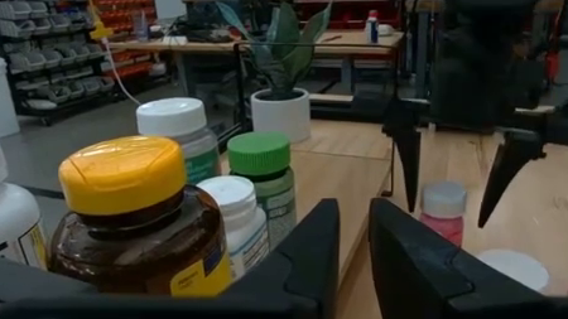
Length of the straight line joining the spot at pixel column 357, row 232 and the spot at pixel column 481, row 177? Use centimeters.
27.4cm
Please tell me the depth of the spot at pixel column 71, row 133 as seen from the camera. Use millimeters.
3621mm
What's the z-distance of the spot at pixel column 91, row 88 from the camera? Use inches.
163.6in
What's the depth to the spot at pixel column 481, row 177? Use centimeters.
52.7cm
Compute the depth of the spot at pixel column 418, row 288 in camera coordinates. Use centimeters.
6.9cm
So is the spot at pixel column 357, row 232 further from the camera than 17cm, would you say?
yes
